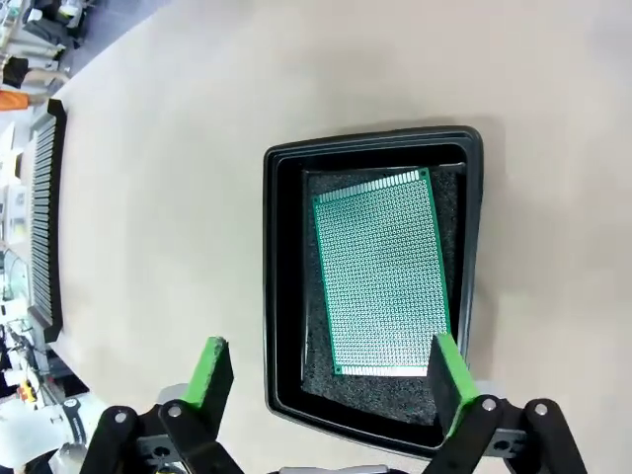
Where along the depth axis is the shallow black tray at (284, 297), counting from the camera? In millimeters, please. 238 millimeters
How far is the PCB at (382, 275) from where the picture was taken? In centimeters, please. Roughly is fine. 21 centimeters
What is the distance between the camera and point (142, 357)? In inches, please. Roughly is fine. 15 inches
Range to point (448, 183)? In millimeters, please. 189 millimeters
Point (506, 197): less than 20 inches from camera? yes
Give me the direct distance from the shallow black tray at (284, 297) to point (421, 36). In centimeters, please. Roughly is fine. 20 centimeters
